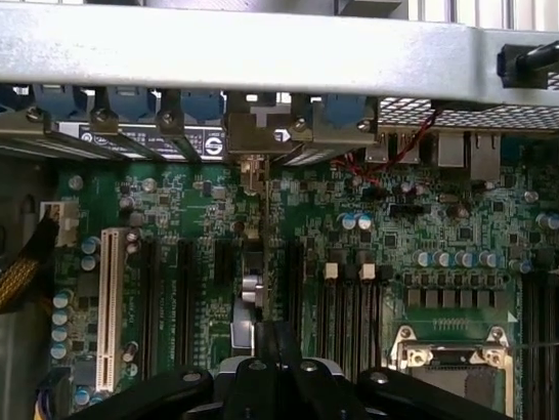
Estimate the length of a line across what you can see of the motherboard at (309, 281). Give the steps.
True size ≈ 27.6 cm
Opposite edges: (55, 278), (526, 285)
Size in the image = √((526 − 55)² + (285 − 278)²) = 471 px
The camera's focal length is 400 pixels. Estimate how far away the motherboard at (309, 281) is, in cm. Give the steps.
Distance = focal length × true size / size in the image = 400 × 27.6 / 471 = 23.4 cm
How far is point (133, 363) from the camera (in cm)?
22.5
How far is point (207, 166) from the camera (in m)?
0.235
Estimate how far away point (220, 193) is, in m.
0.233
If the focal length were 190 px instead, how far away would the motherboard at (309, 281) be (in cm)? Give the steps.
Distance = focal length × true size / size in the image = 190 × 27.6 / 471 = 11.1 cm
